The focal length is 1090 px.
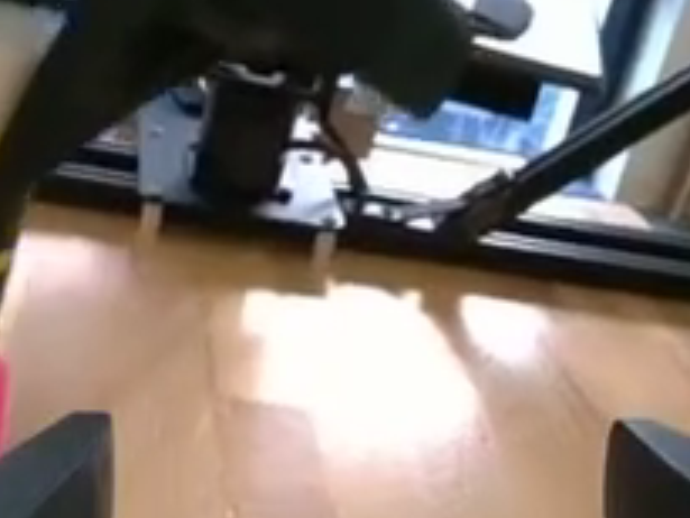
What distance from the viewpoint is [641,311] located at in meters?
0.72

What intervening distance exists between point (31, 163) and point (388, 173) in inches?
19.50

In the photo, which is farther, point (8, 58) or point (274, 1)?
point (8, 58)

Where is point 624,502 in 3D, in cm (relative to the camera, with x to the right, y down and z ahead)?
(2.6, 2.3, 10.3)

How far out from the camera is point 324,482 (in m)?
0.46

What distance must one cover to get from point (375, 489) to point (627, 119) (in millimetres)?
332

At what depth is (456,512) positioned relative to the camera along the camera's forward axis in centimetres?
46.2

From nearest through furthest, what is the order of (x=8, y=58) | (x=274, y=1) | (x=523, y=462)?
(x=274, y=1)
(x=8, y=58)
(x=523, y=462)

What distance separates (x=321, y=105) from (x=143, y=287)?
6.77 inches

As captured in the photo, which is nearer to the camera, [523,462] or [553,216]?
[523,462]

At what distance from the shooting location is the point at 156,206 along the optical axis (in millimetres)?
638

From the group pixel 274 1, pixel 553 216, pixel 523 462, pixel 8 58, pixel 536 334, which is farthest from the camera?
pixel 553 216

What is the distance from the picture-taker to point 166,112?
2.430 ft

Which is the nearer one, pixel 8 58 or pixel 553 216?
pixel 8 58

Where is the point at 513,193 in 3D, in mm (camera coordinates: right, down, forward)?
(104, -41, 702)

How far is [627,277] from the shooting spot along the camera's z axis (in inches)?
29.18

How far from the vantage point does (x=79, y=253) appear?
0.59m

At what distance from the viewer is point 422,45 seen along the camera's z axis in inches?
8.97

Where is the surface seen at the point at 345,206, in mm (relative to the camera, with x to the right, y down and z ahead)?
(-2, -32, 684)

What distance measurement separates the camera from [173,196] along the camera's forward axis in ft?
2.12

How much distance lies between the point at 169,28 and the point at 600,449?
1.182 feet

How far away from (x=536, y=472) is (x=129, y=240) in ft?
0.87

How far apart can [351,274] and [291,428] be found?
0.18 metres
